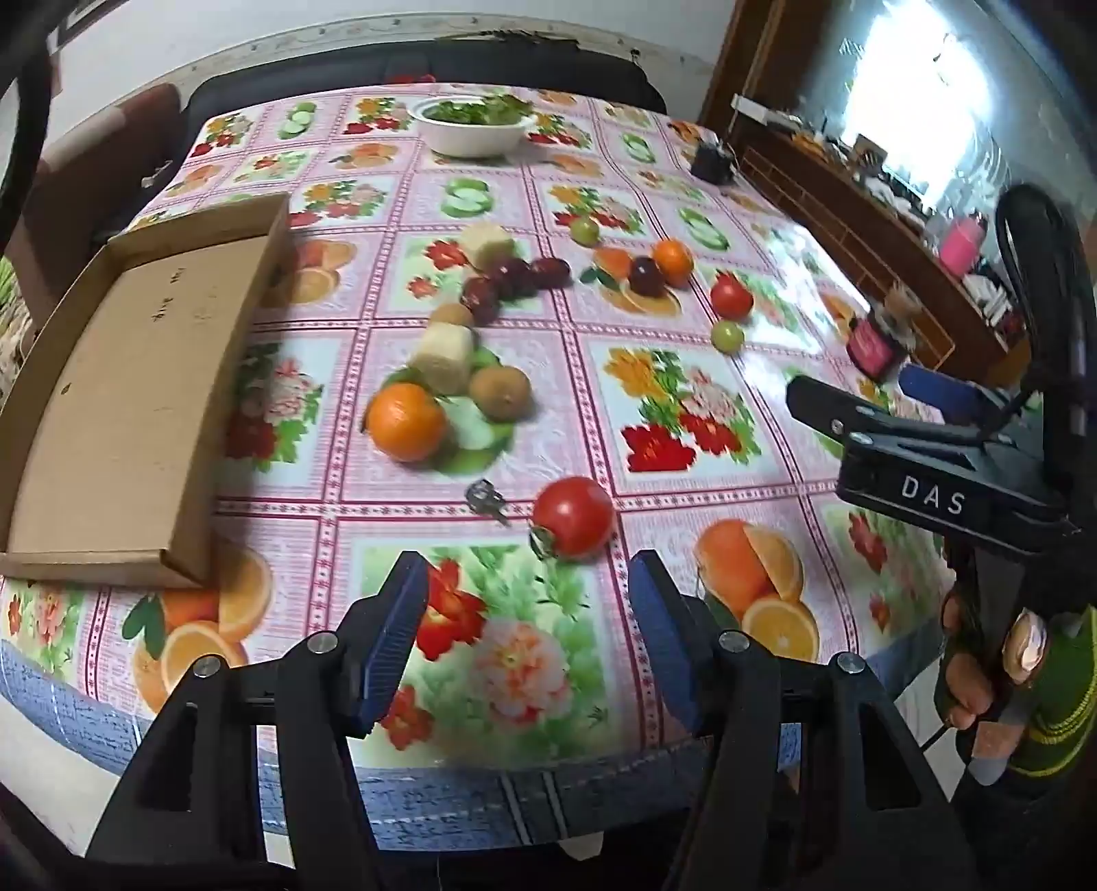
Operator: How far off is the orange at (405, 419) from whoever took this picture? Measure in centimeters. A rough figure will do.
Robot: 17 centimeters
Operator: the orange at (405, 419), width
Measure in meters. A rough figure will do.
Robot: 0.03 meters
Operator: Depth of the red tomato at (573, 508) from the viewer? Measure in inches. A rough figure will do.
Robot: 6 inches
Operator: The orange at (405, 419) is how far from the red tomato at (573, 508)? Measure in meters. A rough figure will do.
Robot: 0.08 meters
